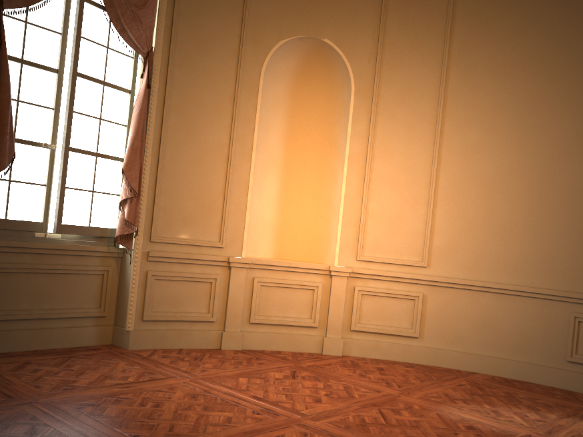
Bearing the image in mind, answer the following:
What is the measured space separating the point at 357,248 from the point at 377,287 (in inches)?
17.2

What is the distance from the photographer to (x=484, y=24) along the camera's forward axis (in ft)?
19.1

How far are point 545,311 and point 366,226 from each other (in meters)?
1.89

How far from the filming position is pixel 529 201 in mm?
5514

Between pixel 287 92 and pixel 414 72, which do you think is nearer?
pixel 414 72

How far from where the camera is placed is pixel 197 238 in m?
5.62

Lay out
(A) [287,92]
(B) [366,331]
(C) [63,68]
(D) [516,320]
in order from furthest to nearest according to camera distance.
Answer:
(A) [287,92] > (B) [366,331] > (D) [516,320] > (C) [63,68]

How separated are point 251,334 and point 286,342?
36cm

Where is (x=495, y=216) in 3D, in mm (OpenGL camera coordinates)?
(1985, 17, -5645)

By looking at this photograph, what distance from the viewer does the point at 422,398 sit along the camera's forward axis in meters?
4.46

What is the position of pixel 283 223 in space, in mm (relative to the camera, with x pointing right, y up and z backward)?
(-86, -55, -6339)

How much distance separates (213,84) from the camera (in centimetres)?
566

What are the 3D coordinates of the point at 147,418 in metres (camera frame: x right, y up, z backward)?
(-0.84, -1.17, -3.49)

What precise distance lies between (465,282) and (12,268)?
13.1ft

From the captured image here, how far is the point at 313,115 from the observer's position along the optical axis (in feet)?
20.9

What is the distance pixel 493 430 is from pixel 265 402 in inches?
59.9

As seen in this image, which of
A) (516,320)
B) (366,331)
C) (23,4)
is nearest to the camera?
(23,4)

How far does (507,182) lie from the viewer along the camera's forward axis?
18.5ft

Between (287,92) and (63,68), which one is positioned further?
(287,92)

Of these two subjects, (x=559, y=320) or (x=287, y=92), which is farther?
(x=287, y=92)

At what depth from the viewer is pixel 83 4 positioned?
5.04 metres

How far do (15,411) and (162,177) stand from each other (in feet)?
8.29

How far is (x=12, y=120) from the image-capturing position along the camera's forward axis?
4459mm
